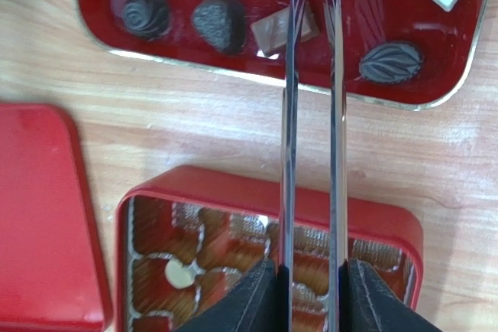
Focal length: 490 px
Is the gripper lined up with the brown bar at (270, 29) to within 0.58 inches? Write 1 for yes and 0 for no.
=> 0
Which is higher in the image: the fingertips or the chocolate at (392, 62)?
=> the chocolate at (392, 62)
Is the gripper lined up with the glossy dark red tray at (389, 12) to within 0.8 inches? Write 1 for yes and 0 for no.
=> 0
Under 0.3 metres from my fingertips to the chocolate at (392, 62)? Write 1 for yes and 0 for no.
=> 1
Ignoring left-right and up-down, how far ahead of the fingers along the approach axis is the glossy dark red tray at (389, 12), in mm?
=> 184 millimetres
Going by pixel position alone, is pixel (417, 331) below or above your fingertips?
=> below
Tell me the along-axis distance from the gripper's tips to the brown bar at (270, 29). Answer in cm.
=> 17.9 centimetres
